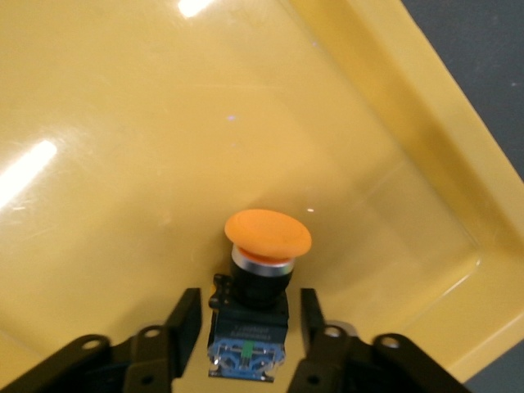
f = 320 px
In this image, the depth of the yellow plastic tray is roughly 143 mm.
